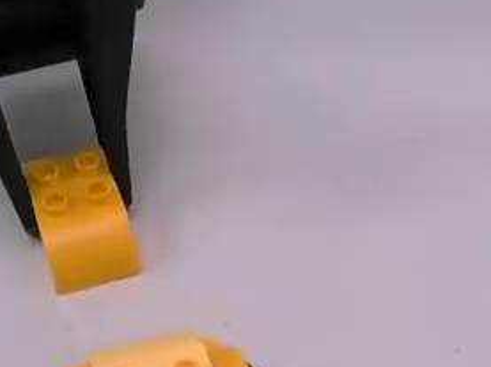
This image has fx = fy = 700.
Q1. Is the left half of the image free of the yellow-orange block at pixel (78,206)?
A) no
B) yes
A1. A

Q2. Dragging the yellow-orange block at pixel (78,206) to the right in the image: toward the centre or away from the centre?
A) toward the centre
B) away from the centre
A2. A

